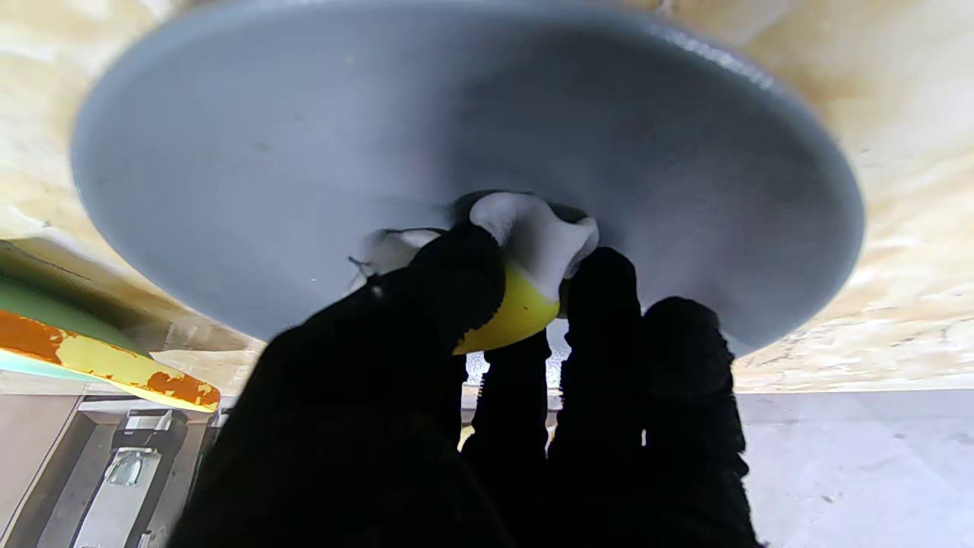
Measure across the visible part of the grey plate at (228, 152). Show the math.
Physical size ≈ 13.4 cm
Opposite edges: (70, 158), (857, 184)
Size in the image = √((857 - 70)² + (184 - 158)²) = 787 px
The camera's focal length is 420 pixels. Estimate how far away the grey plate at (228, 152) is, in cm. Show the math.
Distance = focal length × physical size / size in the image = 420 × 13.4 / 787 = 7.2 cm
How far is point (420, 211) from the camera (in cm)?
10.5
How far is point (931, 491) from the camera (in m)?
0.251
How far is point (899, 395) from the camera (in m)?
0.273
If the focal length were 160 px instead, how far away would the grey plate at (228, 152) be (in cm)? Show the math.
Distance = focal length × physical size / size in the image = 160 × 13.4 / 787 = 2.7 cm
